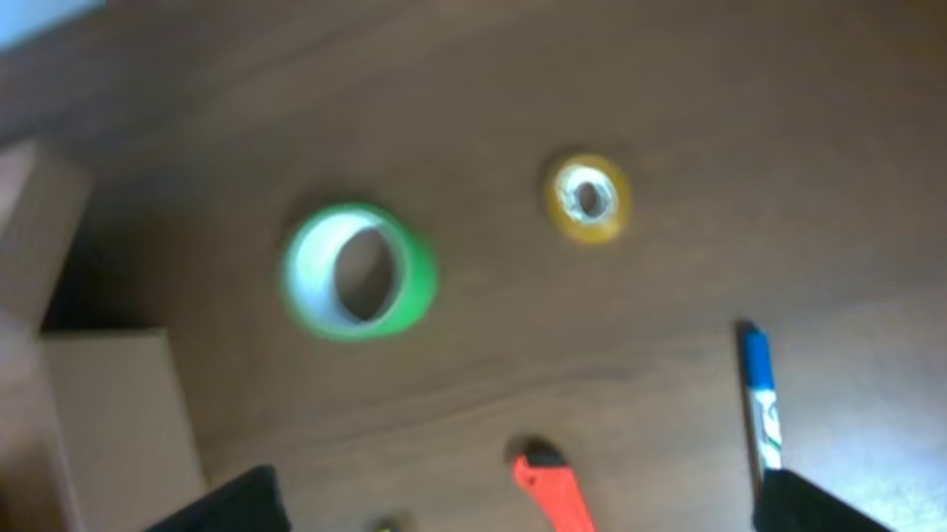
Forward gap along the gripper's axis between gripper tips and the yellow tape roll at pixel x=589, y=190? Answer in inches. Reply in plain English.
Looking down the gripper's axis, the fingertips are behind the yellow tape roll at pixel x=589, y=190 by 11.8 in.
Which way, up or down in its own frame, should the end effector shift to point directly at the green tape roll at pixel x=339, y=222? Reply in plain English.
In the tool frame, the vertical direction toward the green tape roll at pixel x=339, y=222 is down.
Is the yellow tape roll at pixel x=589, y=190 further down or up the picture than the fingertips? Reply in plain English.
The yellow tape roll at pixel x=589, y=190 is further up in the picture.
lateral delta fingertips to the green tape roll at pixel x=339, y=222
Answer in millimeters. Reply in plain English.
Laterally, the green tape roll at pixel x=339, y=222 lies away from the gripper tips by 129 mm to the left.
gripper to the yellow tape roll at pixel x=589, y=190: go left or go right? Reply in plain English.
Aligning the TCP with the yellow tape roll at pixel x=589, y=190 requires a shift to the right.
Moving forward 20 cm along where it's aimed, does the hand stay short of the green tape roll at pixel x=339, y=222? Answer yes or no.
Yes.
